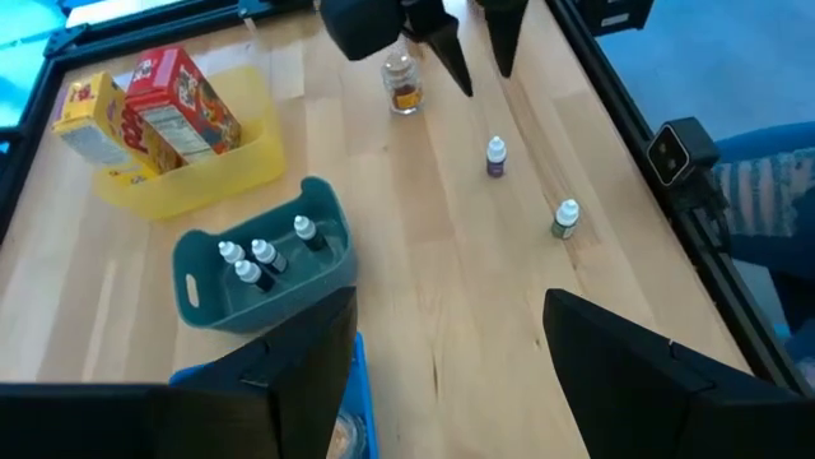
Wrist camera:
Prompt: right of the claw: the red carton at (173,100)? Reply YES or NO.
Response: NO

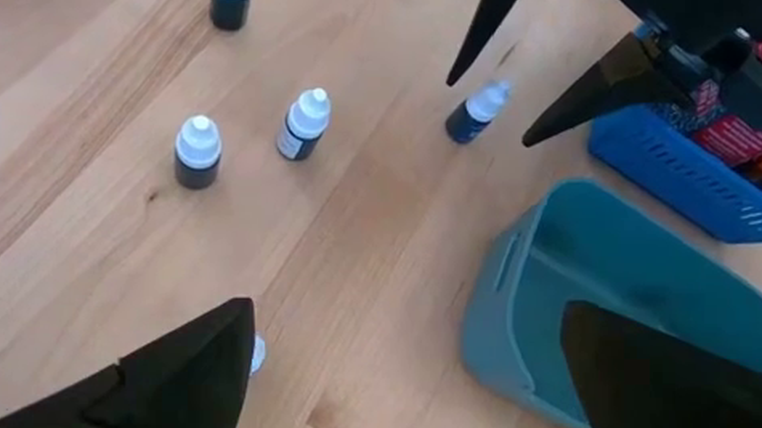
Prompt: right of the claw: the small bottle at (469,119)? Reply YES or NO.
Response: YES

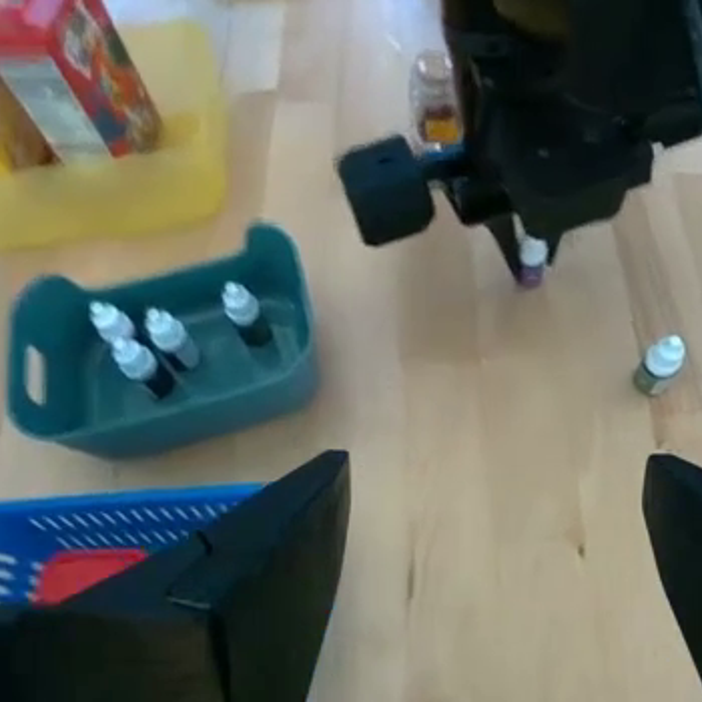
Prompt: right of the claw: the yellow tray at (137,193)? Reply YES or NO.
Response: NO

